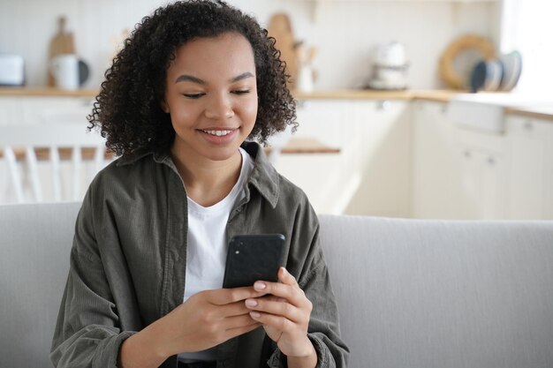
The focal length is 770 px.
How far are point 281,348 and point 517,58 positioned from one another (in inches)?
160

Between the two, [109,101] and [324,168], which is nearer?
[109,101]

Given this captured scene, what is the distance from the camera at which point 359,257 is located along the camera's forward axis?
1504 millimetres

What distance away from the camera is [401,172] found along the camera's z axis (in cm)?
517

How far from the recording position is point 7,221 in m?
1.47

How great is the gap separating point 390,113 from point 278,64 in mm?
3741

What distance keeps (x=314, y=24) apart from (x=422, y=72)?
0.86 metres

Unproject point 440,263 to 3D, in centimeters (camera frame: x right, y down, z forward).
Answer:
(32, 16, 151)

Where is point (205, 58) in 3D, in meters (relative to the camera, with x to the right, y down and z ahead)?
(-0.11, -0.19, 1.19)

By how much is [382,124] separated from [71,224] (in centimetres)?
376

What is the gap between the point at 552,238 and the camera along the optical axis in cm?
156

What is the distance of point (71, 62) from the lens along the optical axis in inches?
195

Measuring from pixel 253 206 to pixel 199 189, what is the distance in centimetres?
10

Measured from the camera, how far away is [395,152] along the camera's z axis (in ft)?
16.8

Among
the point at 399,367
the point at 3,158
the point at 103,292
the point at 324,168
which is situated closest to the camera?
the point at 103,292

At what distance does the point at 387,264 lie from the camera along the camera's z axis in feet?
4.93

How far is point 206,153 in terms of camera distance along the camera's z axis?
1.21 m

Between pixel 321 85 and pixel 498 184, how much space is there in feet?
6.75

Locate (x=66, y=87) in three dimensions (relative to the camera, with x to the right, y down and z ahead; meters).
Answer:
(-1.36, -0.63, 4.99)

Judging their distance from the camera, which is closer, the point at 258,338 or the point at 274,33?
the point at 258,338

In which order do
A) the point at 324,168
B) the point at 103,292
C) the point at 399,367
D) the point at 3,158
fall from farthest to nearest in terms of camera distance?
the point at 324,168 → the point at 3,158 → the point at 399,367 → the point at 103,292

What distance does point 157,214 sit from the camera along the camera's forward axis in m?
1.26

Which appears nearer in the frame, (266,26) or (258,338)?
(258,338)
